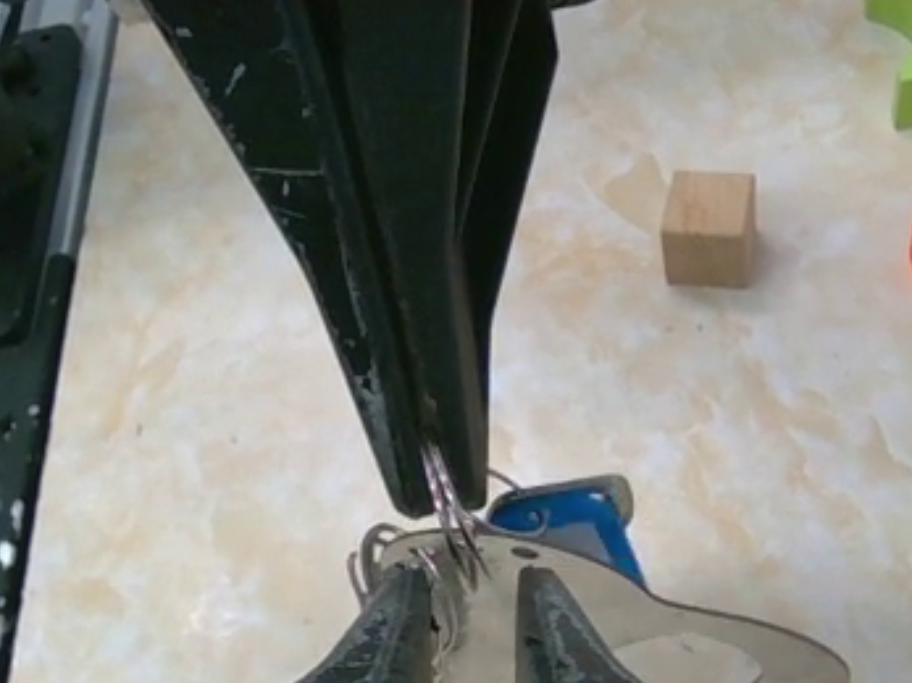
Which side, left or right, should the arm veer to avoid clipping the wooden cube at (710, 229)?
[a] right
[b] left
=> b
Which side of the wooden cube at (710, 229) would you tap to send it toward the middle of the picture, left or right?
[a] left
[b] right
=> b
